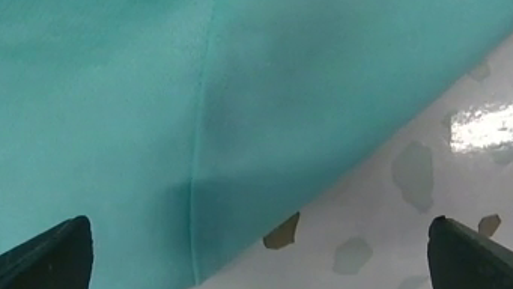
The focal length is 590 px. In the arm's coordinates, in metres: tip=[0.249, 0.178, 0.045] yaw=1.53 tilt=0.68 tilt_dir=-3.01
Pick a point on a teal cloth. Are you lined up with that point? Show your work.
Teal cloth: at (151, 12)
Going straight down, the gripper lands at: (275, 198)
Offset right in the image ≈ -0.037 m
Offset up in the image ≈ 0.056 m
Image right, in the arm's axes = (cos(yaw), sin(yaw)) = (cos(1.53), sin(1.53)) = (0.041, 0.999)
Image up, in the arm's axes = (-sin(yaw), cos(yaw)) = (-0.999, 0.041)
Move = offset right · image right + offset up · image up = -0.037 · (0.041, 0.999) + 0.056 · (-0.999, 0.041) = (-0.057, -0.035) m
Target = tip + move = (0.249, 0.178) + (-0.057, -0.035) = (0.192, 0.143) m
Length of the move = √((-0.057)² + (-0.035)²) = 0.067 m
Lined up (within 0.02 m)? 0.067 ≥ 0.02, so no
